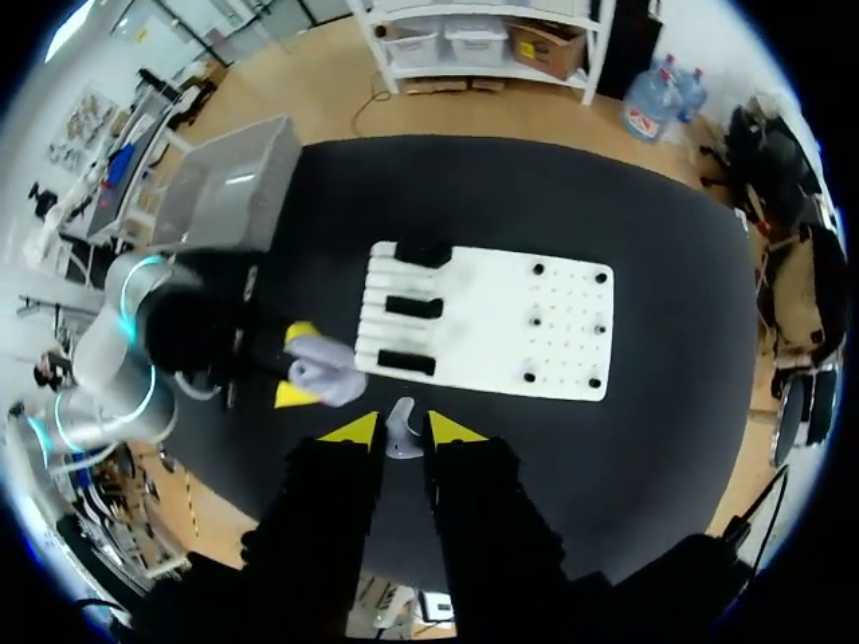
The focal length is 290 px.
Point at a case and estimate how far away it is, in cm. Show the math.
Location: (326, 372)
Opposite edges: (287, 345), (363, 392)
Size in pixels = √((363 - 287)² + (392 - 345)²) = 89 px
Actual size ≈ 5.9 cm
Depth = focal length · actual size / size in pixels = 290 · 5.9 / 89 = 19.2 cm
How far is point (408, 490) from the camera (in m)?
0.299
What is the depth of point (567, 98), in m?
1.078
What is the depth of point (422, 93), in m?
1.278
